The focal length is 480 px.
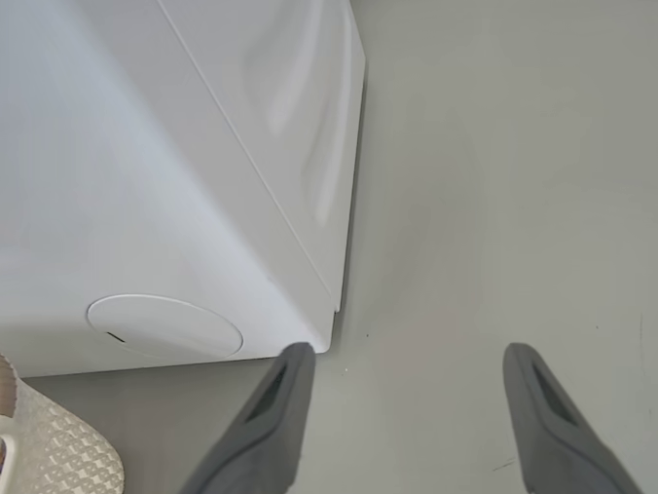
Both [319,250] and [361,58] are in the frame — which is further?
[361,58]

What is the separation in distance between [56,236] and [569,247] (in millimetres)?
348

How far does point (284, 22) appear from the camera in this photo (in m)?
0.346

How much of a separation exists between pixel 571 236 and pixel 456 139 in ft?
0.540

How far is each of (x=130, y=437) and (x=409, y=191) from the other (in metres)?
0.325

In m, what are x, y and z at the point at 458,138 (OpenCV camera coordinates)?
(0.133, -0.109, 0.479)

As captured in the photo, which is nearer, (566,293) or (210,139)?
(210,139)

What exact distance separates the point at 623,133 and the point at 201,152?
0.377 meters

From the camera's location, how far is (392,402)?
1.120 ft

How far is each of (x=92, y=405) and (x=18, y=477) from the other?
0.528ft

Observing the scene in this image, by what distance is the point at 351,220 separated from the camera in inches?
18.30

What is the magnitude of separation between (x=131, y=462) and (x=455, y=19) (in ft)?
1.959

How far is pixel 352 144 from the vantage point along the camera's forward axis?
48.7cm

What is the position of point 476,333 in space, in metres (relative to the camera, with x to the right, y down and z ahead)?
(0.113, 0.066, 0.349)

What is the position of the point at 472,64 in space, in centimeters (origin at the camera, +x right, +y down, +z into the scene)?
(16.5, -20.8, 54.1)

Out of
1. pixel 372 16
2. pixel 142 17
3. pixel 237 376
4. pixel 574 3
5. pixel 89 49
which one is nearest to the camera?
pixel 89 49

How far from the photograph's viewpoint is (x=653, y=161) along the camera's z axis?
1.251 feet

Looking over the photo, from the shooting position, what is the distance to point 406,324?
0.376m

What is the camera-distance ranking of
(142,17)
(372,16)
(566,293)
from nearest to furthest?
(142,17), (566,293), (372,16)

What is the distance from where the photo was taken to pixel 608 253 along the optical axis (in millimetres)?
347

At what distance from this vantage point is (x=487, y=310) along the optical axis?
0.357 metres

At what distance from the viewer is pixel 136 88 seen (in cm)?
19.7

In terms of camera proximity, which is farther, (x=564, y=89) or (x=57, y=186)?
(x=564, y=89)
